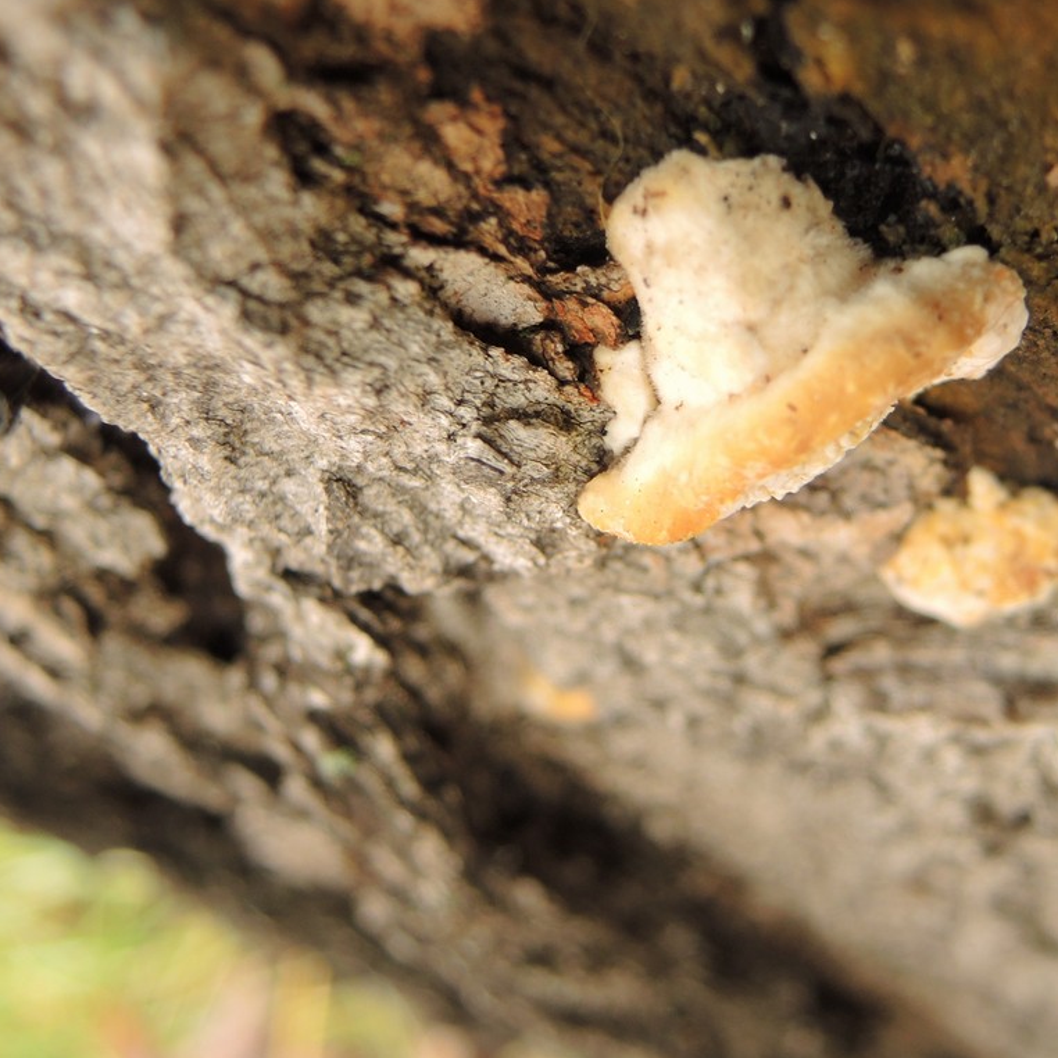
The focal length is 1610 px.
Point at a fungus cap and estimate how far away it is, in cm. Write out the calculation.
Location: (767, 343)
Edges: (581, 494), (980, 250)
Size in the image = sqrt((980 - 581)**2 + (494 - 250)**2) = 468 px
Real size ~ 2.2 cm
Depth = focal length * real size / size in the image = 1610 * 2.2 / 468 = 7.6 cm
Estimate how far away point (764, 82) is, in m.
0.075
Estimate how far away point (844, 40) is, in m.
0.072
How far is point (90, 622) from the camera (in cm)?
10.4
